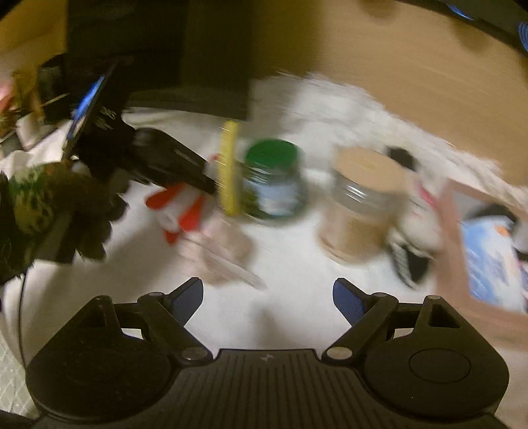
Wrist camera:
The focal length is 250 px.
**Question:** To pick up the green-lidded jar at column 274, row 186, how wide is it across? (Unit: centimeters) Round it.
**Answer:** 7 centimeters

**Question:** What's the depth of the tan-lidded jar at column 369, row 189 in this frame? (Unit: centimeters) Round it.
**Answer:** 19 centimeters

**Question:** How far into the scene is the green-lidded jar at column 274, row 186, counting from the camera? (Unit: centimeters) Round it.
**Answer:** 26 centimeters

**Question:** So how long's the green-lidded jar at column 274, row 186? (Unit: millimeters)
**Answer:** 94 millimeters

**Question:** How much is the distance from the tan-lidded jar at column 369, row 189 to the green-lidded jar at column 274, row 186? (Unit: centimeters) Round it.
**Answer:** 10 centimeters

